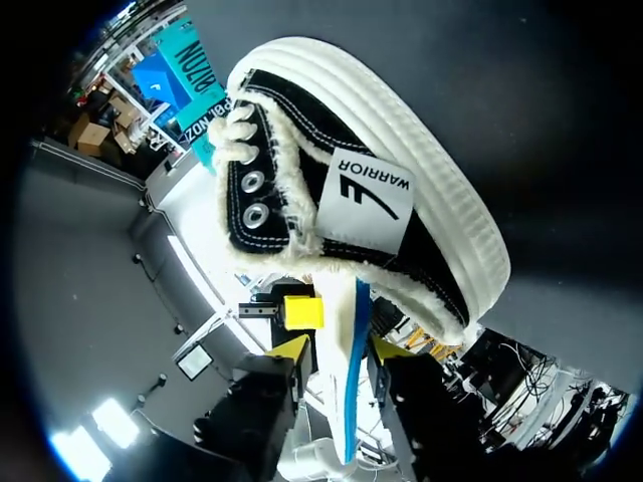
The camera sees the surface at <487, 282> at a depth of 0.086 m.
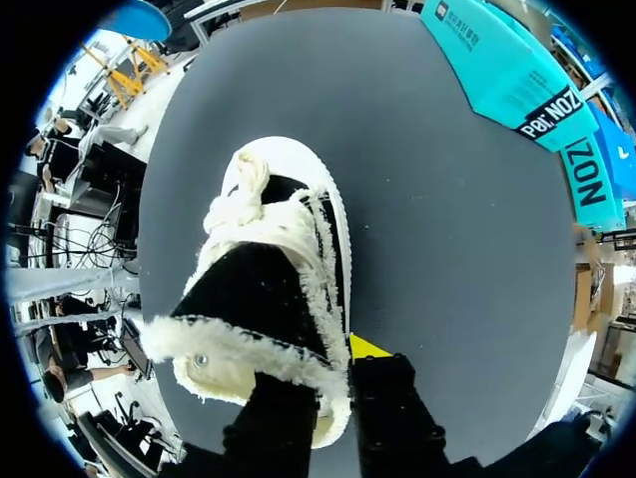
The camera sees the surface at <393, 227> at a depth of 0.178 m.
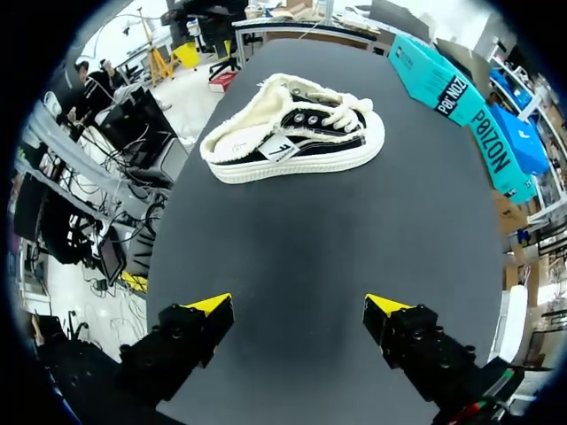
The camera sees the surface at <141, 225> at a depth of 0.822 m.
